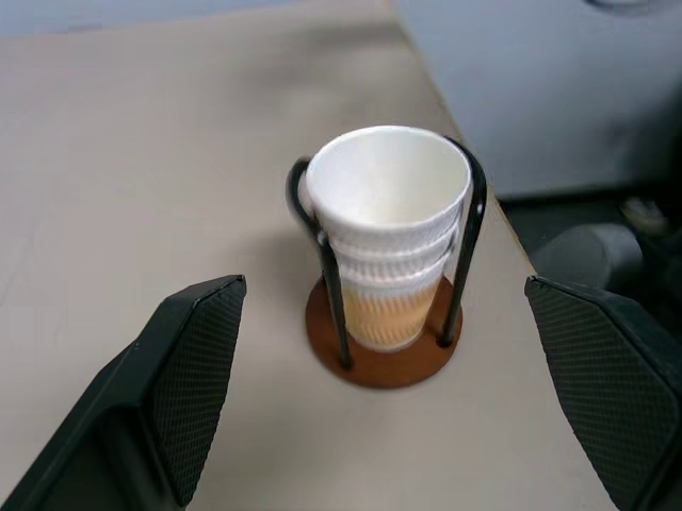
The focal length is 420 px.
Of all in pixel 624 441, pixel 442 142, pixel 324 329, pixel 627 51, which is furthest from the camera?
pixel 627 51

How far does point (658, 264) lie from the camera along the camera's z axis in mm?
426

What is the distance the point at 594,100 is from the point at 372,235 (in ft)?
3.413

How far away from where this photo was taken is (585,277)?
45.0 centimetres

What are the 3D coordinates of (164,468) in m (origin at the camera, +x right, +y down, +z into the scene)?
(-0.027, 0.033, 0.064)

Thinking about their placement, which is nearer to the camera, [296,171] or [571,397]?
[571,397]

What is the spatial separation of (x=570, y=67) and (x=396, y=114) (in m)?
0.681

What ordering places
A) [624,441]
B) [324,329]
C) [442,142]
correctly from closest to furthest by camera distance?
[624,441], [442,142], [324,329]

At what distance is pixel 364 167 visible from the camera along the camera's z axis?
0.219 metres

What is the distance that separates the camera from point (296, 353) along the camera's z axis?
10.86 inches

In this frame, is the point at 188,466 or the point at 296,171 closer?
the point at 188,466

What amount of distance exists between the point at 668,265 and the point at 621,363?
0.445 metres

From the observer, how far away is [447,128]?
416mm

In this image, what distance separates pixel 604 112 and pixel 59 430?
120.8cm

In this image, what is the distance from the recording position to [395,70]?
493mm

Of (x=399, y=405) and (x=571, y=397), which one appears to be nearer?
(x=571, y=397)

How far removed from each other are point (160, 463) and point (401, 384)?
0.204 m

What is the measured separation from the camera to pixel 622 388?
68mm

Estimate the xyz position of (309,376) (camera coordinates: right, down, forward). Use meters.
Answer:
(-0.020, 0.075, 0.265)

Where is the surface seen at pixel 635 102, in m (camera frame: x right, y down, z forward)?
(0.694, -0.366, 0.978)

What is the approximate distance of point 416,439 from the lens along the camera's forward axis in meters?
0.237

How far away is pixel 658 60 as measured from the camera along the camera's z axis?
0.899 meters

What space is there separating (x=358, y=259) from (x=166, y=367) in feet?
0.422
